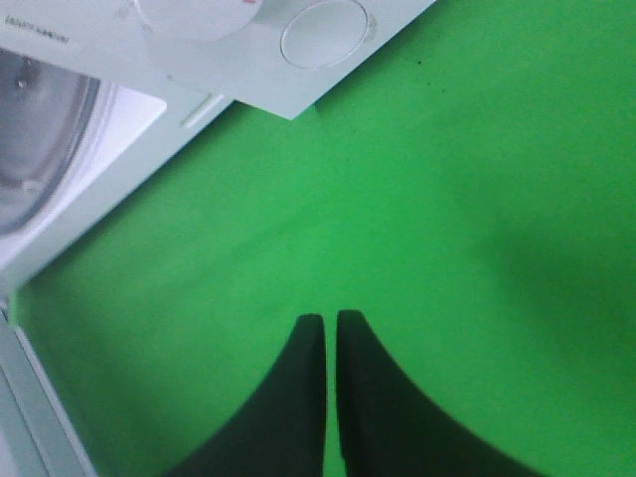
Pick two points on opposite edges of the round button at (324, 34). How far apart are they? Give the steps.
True size ~ 3.2 cm
Edge pixels: (282, 34), (366, 34)
Size in the image = 366 - 282 = 84 px
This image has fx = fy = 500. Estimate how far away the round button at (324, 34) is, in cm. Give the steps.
Distance = focal length * true size / size in the image = 500 * 3.2 / 84 = 19.0 cm
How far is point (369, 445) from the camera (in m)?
0.068
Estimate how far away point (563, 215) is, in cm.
17.4
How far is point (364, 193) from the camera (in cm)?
22.3
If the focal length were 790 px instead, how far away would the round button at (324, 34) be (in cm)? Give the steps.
Distance = focal length * true size / size in the image = 790 * 3.2 / 84 = 30.1 cm
